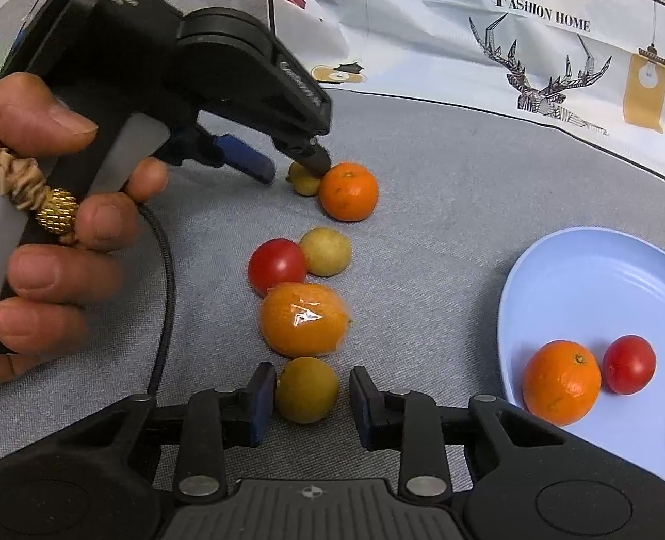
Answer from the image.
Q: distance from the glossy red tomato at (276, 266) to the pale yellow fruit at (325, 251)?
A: ~2.8 centimeters
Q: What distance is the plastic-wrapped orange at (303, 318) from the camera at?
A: ~16.5 centimeters
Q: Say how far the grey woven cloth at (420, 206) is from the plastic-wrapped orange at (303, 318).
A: ~13.1 centimeters
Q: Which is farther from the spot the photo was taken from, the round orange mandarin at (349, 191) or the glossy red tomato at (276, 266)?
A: The round orange mandarin
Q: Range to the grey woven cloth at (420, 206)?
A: ~25.4 centimeters
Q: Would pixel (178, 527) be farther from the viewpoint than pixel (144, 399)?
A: No
